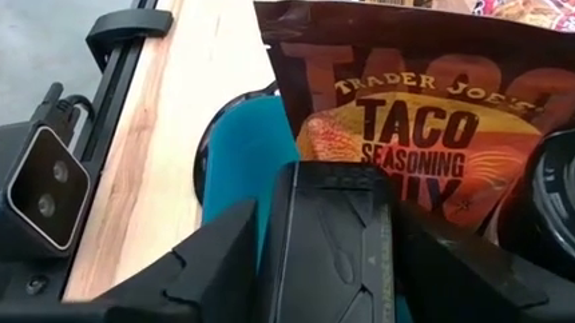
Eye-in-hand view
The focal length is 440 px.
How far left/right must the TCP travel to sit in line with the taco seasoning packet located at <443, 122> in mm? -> right 31 mm
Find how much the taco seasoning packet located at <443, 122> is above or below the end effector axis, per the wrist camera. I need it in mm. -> up 20 mm
